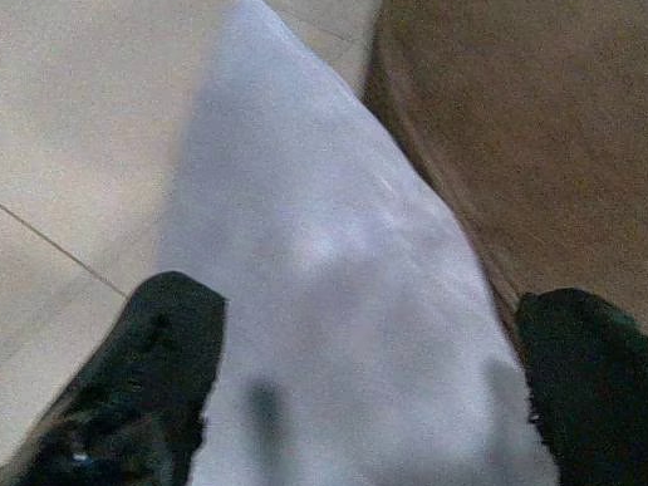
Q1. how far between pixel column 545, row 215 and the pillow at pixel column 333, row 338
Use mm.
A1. 91 mm

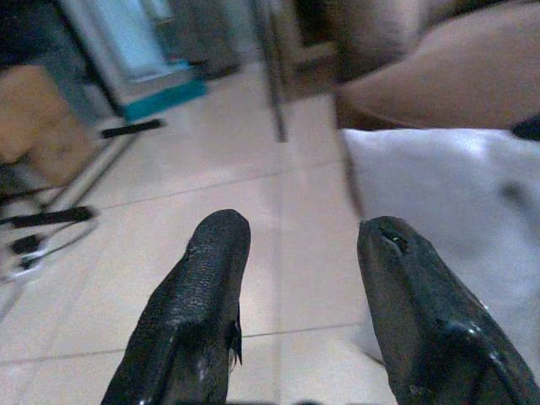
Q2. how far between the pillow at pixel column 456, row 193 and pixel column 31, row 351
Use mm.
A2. 941 mm

